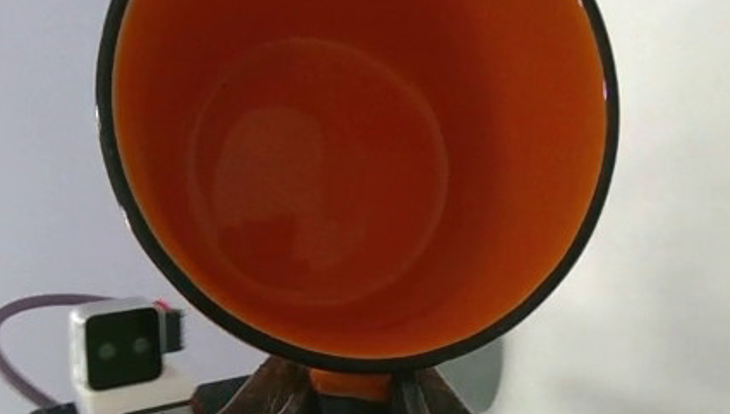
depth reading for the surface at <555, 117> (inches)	5
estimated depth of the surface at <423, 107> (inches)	6
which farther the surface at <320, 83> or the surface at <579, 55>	surface at <320, 83>
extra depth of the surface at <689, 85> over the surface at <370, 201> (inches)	9
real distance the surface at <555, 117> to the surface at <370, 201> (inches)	2
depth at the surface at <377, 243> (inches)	6
